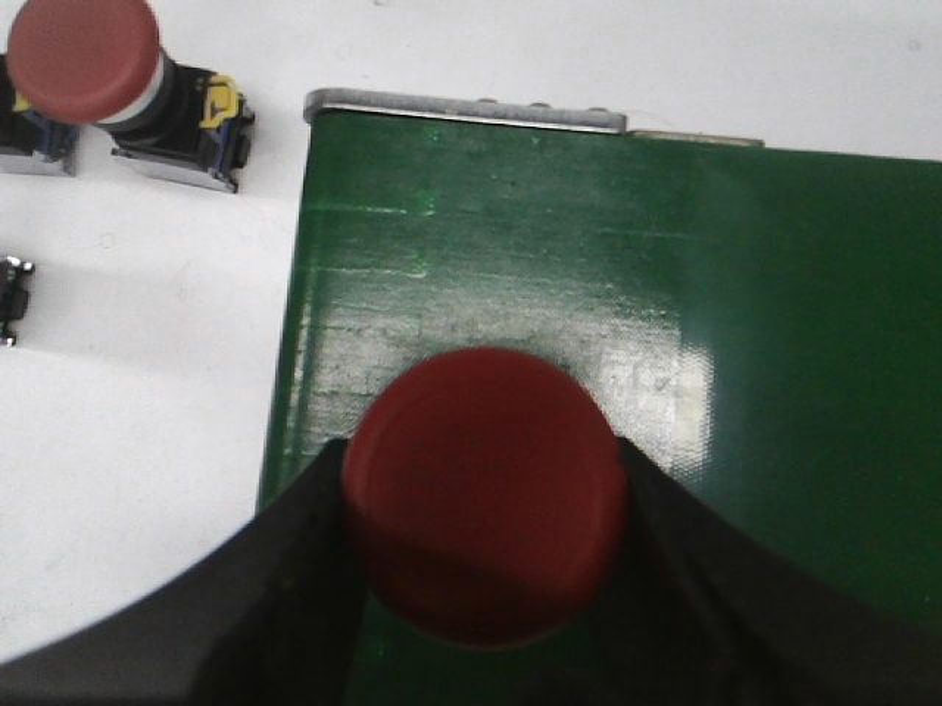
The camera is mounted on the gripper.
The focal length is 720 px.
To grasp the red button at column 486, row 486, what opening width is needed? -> 3.9 cm.
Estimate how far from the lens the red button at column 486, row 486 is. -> 9.9 cm.
